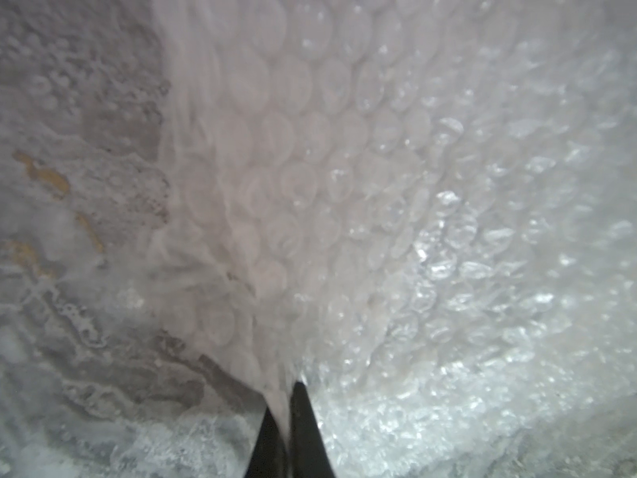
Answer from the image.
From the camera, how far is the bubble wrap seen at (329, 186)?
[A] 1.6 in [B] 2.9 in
B
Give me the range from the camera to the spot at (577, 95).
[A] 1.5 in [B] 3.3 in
B
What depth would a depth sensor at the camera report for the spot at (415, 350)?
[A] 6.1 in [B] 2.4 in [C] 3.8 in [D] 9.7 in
C
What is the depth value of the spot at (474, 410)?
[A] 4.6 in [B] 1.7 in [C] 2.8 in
A
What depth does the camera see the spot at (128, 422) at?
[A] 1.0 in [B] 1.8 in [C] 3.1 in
C
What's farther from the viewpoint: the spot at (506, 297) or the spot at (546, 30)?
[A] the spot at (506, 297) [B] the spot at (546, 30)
A
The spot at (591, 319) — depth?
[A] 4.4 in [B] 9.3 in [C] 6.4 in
A
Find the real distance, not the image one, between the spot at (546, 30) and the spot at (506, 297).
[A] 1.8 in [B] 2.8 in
B
